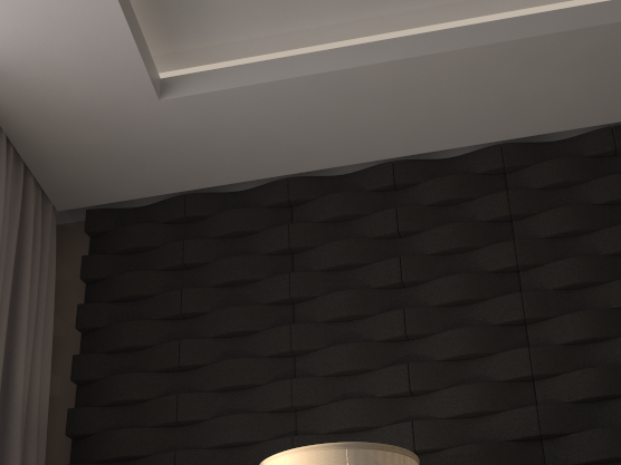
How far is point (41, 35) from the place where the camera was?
3.01 metres

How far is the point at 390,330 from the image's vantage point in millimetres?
3294

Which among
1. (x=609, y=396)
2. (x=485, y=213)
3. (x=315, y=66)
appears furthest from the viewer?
(x=485, y=213)

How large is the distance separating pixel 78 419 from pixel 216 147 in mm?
1053

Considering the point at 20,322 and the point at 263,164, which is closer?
the point at 20,322

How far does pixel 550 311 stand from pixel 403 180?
2.44 ft

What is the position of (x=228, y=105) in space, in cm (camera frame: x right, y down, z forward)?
(-27, -42, 332)

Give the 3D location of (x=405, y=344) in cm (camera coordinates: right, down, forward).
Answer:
(32, 38, 330)

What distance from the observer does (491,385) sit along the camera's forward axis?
311cm

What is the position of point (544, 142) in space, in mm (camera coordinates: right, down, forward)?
(849, -330, 3511)

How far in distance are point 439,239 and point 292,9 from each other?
0.92 metres

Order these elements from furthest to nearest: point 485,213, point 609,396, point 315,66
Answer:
1. point 485,213
2. point 315,66
3. point 609,396

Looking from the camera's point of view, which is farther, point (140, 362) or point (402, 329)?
point (140, 362)

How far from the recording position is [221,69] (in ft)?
10.8

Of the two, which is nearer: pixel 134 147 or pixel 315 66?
pixel 315 66

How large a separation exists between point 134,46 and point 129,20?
93 millimetres

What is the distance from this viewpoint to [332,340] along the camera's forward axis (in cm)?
336

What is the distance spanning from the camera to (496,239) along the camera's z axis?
3377 millimetres

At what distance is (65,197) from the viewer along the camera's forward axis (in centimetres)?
381

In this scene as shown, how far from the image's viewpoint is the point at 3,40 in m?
3.04

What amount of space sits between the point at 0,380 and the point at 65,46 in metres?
1.06

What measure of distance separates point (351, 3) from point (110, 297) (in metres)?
1.39

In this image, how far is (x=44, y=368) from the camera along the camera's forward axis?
11.7 feet
